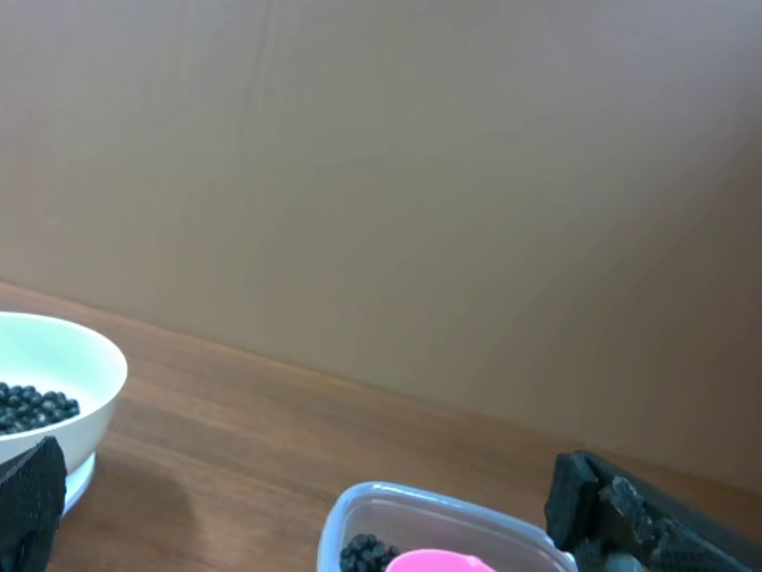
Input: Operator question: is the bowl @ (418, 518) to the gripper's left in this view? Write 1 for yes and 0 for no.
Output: 0
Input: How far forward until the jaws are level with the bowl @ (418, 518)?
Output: around 18 centimeters
